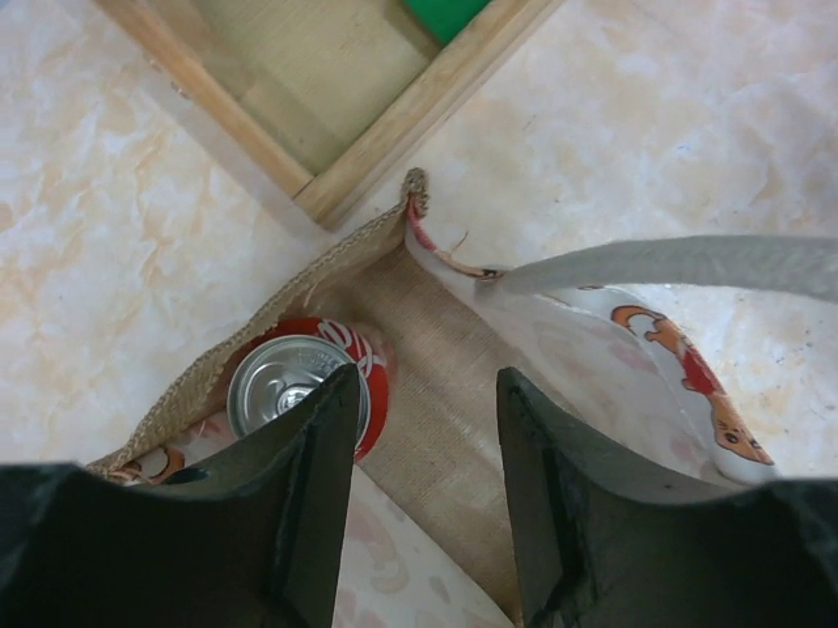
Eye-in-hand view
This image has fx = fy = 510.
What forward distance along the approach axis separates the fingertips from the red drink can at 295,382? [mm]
22 millimeters

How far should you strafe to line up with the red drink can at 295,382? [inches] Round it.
2 inches left

